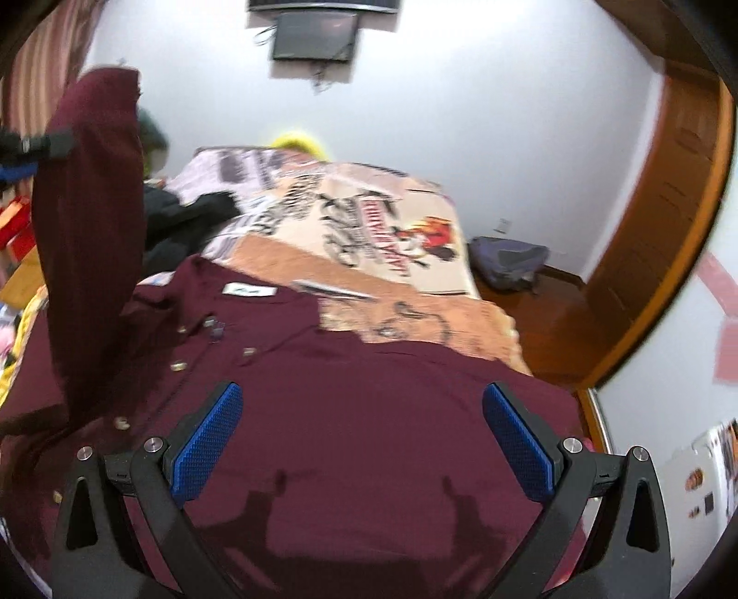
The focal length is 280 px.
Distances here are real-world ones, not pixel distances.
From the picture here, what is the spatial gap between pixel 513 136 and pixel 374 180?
1.109 metres

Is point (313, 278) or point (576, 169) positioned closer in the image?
point (313, 278)

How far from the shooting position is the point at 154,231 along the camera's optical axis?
1.088 ft

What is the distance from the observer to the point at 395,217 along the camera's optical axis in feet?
2.164

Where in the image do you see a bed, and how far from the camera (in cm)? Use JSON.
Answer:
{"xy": [392, 240], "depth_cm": 60.2}

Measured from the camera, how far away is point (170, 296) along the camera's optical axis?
281 mm

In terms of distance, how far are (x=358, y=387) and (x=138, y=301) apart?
29.1 centimetres

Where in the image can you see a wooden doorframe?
(704,222)

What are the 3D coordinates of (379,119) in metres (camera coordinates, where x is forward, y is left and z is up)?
(1.228, -0.101, 0.947)

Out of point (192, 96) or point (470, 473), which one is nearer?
point (470, 473)

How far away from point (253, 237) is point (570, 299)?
1999 millimetres

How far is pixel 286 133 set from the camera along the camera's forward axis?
4.236ft

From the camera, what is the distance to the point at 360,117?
4.025 ft

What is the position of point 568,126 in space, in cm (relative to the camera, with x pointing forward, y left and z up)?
(105.8, -121.0, 103.3)

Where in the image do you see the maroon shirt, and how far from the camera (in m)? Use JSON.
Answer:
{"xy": [350, 414], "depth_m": 0.213}

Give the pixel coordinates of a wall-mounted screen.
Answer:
(316, 39)

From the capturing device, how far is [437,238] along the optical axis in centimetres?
65.3

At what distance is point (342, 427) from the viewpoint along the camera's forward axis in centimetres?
20.2

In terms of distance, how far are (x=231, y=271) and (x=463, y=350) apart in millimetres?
316

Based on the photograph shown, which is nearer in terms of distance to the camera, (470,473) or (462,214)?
(470,473)

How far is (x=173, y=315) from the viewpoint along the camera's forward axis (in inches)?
11.05
